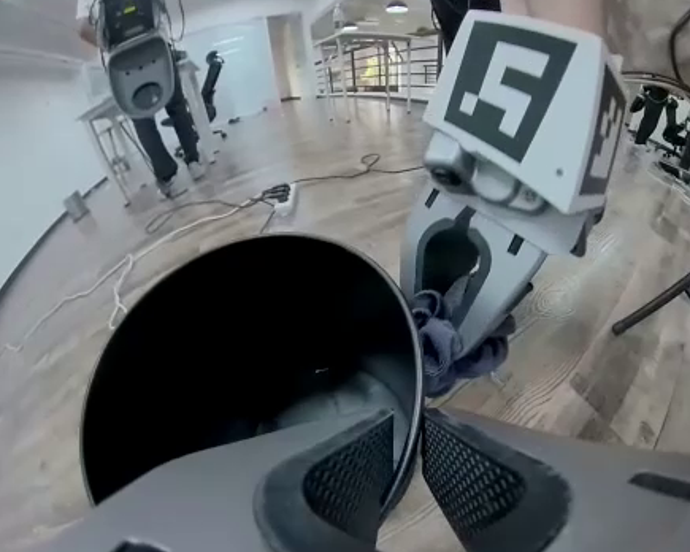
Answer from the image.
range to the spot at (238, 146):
197.1 centimeters
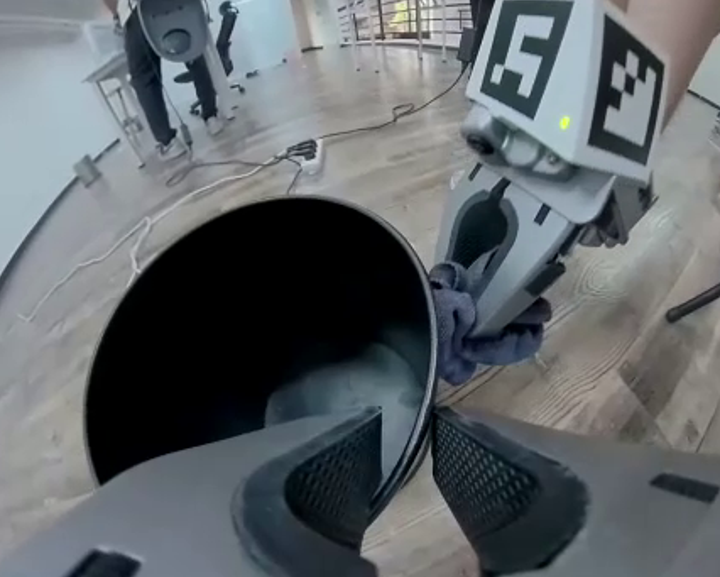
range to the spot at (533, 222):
11.3 centimeters
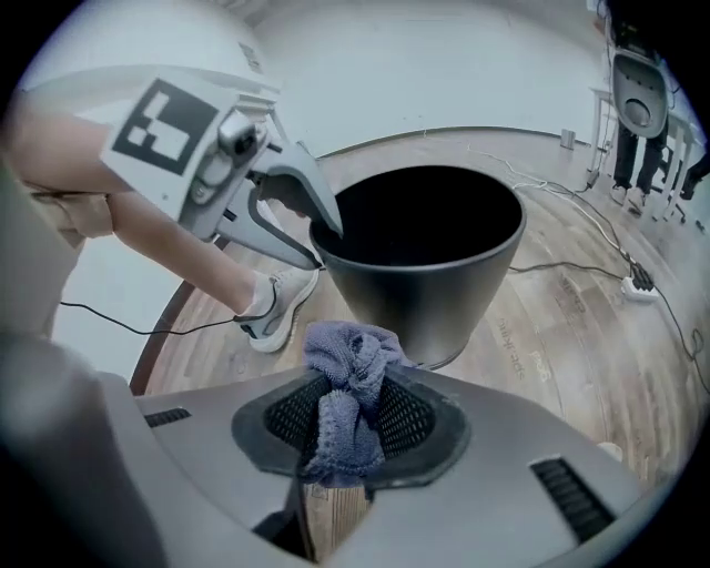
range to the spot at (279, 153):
11.8 centimeters
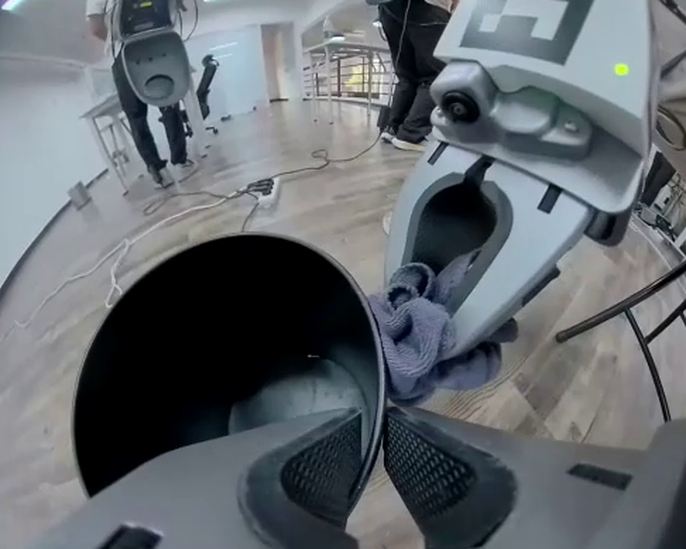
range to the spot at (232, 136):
203.0 centimeters
